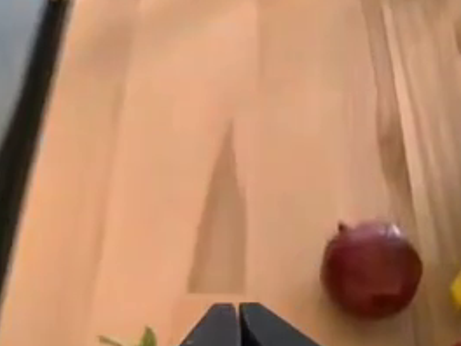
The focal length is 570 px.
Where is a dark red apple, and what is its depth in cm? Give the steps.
Position in the image: (372, 269)
Opposite edges: (322, 269), (421, 269)
Span in the image = 421 - 322 = 99 px
Physical span ≈ 4.5 cm
Distance from the camera = focal length × physical span / span in the image = 570 × 4.5 / 99 = 25.9 cm
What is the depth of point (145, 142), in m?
0.352
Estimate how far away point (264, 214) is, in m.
0.320
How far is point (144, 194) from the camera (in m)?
0.334
